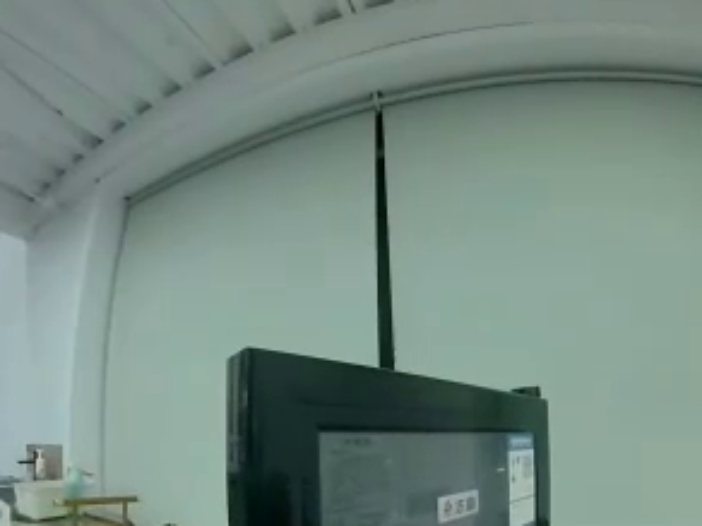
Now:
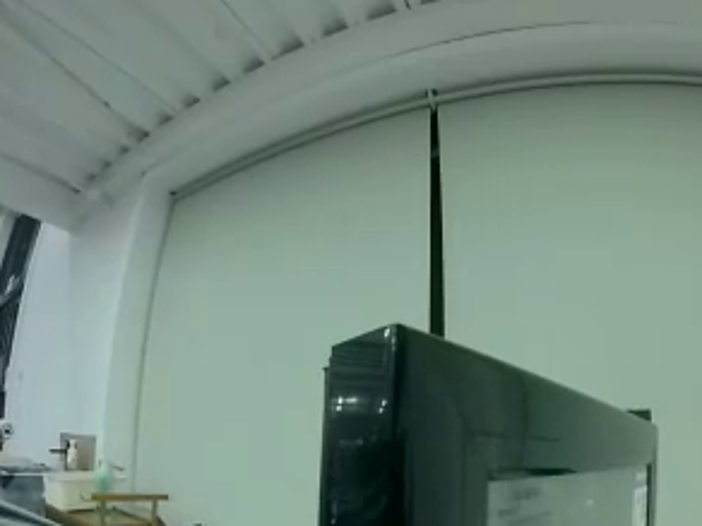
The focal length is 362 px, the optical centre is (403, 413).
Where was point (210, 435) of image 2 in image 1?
[174, 436]
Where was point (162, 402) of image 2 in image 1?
[126, 406]
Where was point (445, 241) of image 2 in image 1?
[391, 239]
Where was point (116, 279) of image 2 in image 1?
[75, 287]
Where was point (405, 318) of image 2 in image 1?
[355, 314]
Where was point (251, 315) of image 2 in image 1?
[208, 317]
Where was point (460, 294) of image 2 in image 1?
[407, 290]
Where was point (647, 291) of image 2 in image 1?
[580, 280]
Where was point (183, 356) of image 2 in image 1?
[145, 360]
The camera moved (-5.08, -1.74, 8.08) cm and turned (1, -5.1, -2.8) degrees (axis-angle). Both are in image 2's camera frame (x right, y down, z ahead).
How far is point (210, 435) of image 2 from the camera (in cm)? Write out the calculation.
Match in image 1: (174, 436)
Lens distortion: too large to triangulate
Estimated depth: about 162.2 cm
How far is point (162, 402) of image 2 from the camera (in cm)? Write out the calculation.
Match in image 1: (126, 406)
Lens distortion: too large to triangulate
Estimated depth: about 176.1 cm
